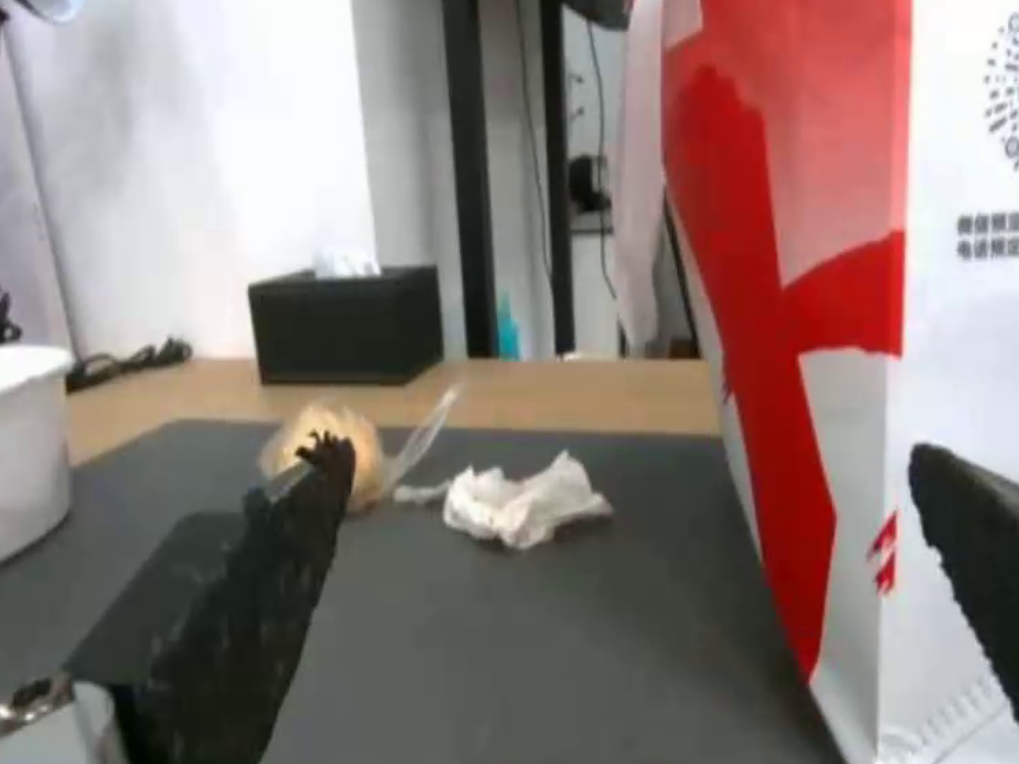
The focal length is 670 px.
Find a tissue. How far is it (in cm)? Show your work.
Pixel: (523, 501)
Edges: (444, 518), (595, 491)
Span in the image = √((595 - 444)² + (518 - 491)²) = 153 px
Physical span ≈ 11.0 cm
Depth = focal length × physical span / span in the image = 670 × 11.0 / 153 = 48.2 cm
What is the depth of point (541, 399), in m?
0.725
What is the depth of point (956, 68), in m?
0.214
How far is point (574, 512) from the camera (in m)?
0.453
